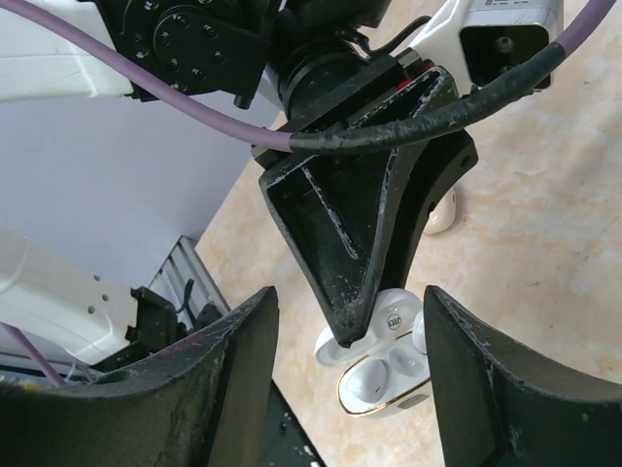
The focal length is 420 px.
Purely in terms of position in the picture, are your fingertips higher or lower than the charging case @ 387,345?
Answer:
Higher
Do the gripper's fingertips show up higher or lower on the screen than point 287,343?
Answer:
Higher
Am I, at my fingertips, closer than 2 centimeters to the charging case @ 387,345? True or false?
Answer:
False
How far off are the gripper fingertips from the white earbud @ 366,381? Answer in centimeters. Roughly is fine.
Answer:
5 centimeters
